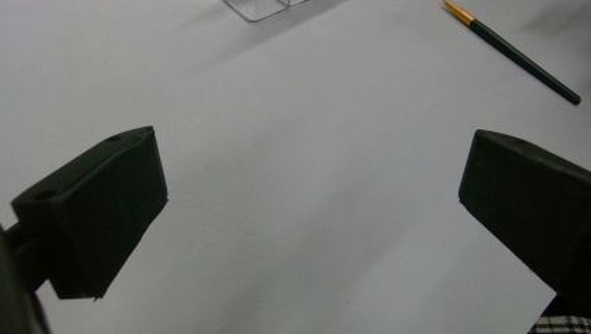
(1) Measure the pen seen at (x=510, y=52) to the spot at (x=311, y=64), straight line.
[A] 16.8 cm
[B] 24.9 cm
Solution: A
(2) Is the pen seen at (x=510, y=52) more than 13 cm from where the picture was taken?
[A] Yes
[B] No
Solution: A
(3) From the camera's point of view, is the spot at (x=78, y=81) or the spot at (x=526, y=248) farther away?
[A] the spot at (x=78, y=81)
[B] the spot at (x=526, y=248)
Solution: A
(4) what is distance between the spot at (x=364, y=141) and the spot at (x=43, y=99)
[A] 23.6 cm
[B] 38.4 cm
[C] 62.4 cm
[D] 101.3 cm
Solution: A
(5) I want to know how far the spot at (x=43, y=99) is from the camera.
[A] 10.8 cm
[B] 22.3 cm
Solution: B
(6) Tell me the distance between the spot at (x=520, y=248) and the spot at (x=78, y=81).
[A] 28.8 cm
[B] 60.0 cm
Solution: A
